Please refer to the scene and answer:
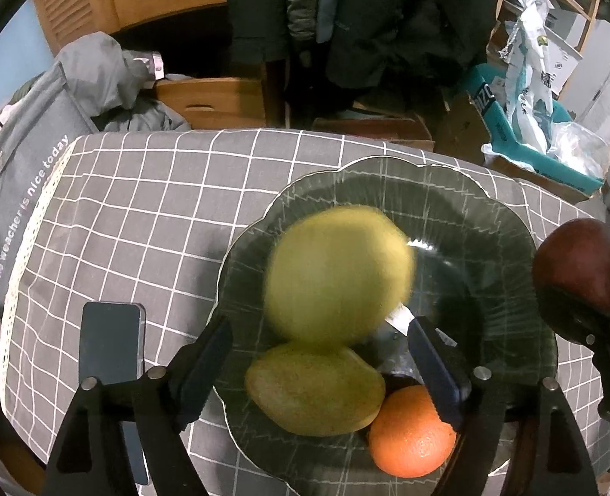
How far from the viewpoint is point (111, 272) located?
0.655ft

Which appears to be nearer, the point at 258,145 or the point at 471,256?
the point at 471,256

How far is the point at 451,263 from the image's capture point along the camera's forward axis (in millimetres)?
197

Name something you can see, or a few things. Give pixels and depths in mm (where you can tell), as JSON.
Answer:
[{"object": "dark glass plate", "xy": [484, 214]}, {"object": "orange", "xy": [411, 430], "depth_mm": 107}, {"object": "yellow-green mango", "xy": [315, 387], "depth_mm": 123}, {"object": "green pear", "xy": [337, 270]}, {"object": "dark phone", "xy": [109, 344], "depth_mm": 168}]

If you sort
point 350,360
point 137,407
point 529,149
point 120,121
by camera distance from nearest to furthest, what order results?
point 137,407, point 350,360, point 529,149, point 120,121

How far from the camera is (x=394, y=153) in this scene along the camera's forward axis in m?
0.227

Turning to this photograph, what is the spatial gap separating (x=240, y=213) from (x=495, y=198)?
243 millimetres

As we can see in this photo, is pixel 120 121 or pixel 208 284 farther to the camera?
pixel 120 121

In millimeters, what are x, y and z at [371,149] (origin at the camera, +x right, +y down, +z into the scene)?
(61, -92, 229)

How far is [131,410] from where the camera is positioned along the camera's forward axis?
0.056m

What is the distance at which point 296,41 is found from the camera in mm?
348

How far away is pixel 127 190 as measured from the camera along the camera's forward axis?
0.225 metres

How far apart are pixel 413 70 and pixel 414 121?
0.592 feet

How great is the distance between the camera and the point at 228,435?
6.05 inches

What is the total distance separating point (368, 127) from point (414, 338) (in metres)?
0.613

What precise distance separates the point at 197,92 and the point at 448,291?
0.708 m

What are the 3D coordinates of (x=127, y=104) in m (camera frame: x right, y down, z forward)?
(-0.420, -0.333, 0.446)

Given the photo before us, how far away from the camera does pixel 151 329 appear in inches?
7.34
